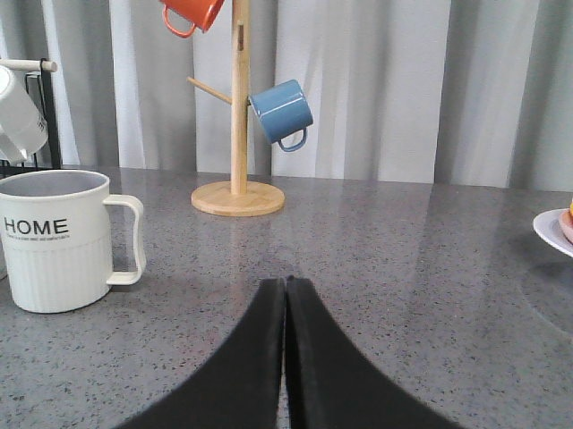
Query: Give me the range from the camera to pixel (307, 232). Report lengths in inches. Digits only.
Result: 20.5
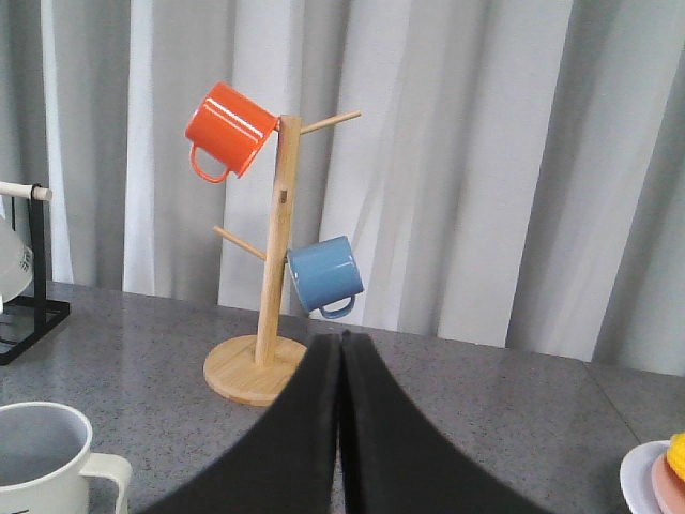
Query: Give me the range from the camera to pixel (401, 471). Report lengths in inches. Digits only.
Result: 2.6
